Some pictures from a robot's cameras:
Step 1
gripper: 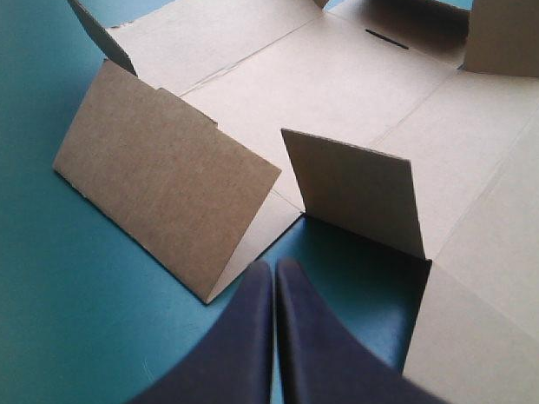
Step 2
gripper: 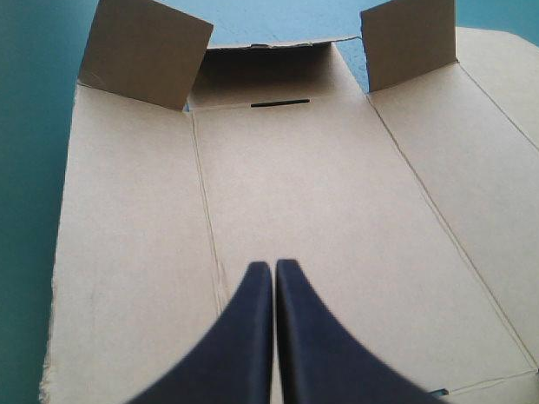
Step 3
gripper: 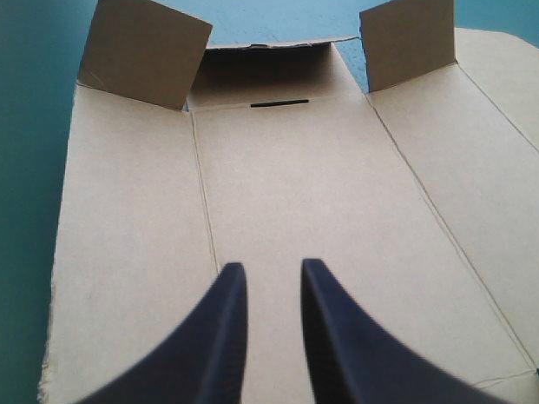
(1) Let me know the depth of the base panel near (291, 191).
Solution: approx. 35.5 centimeters
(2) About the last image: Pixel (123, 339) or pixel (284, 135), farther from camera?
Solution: pixel (284, 135)
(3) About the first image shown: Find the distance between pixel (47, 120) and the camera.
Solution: approx. 39.8 centimeters
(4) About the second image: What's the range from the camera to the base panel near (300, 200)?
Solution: approx. 34.8 centimeters
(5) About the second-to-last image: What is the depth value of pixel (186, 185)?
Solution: approx. 35.1 centimeters
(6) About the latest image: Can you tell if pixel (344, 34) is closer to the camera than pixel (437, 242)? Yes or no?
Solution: no
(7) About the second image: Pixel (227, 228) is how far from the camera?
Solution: approx. 32.8 centimeters
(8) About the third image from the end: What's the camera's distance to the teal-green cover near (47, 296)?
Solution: approx. 28.8 centimeters
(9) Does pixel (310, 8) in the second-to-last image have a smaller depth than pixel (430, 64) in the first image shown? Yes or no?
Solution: no
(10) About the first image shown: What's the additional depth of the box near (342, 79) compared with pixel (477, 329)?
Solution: approx. 17.4 centimeters
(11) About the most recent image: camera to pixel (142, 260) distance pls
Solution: approx. 30.1 centimeters
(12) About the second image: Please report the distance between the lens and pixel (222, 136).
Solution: approx. 39.2 centimeters
